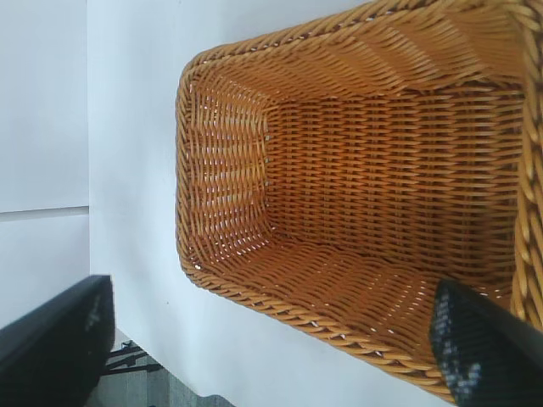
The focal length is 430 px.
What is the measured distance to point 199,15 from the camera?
50.9cm

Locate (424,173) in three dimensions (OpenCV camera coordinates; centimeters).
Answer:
(11.5, -1.5, 31.2)

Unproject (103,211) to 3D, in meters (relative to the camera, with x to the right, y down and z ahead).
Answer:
(-0.296, 0.033, 0.793)

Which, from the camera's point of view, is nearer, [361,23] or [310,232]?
[361,23]

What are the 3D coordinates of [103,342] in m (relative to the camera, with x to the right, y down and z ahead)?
(-0.042, 0.038, 0.112)

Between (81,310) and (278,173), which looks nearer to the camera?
(81,310)

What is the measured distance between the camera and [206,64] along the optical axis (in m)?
0.355

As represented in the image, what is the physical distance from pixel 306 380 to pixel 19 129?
65.2cm

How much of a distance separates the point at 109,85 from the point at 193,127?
407mm

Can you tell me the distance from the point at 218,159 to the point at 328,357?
21.1cm

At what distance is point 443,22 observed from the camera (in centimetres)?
22.3

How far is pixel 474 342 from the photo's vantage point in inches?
3.86

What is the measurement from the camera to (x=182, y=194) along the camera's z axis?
0.398 m

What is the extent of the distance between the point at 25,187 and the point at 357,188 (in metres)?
0.682

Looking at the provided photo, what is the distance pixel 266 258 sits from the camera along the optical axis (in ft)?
1.282

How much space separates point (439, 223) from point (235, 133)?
205mm

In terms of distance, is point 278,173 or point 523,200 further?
point 278,173

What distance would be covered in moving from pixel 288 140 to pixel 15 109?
573 millimetres

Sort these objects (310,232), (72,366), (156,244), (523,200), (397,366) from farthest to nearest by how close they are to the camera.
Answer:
(156,244) > (310,232) > (397,366) > (523,200) > (72,366)

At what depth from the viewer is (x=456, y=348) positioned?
106 mm

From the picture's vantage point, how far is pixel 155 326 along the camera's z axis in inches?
26.12

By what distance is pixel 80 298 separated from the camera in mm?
101

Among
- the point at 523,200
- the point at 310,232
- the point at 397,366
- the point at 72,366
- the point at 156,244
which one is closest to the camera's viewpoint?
the point at 72,366
